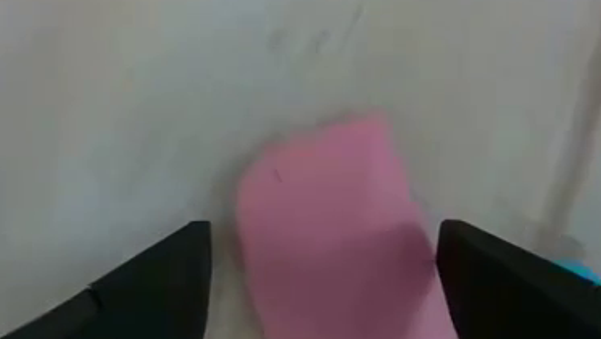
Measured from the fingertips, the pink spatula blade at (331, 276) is 0.6 cm away.
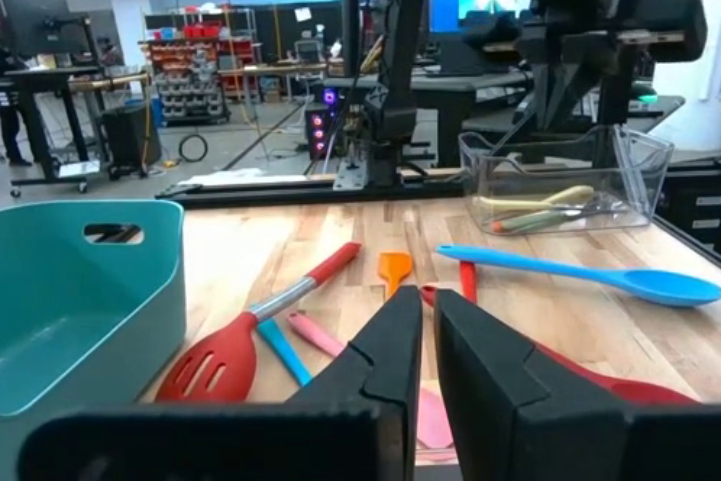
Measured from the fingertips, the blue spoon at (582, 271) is 43.8 cm away.
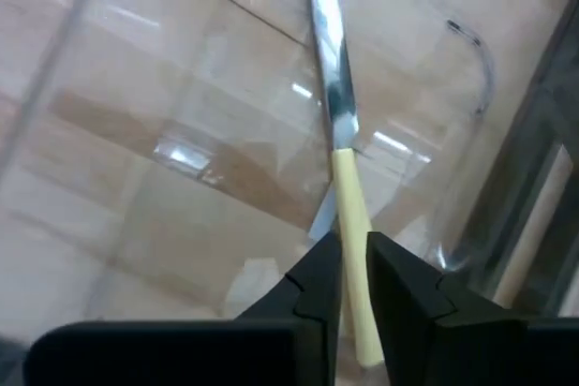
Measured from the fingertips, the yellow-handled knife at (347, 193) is 6.6 cm away.
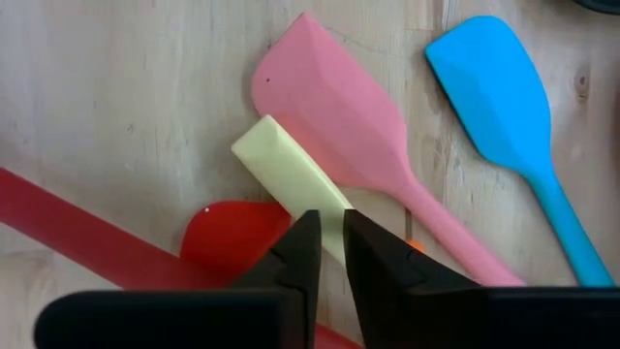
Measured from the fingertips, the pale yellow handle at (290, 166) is 2.7 cm away.
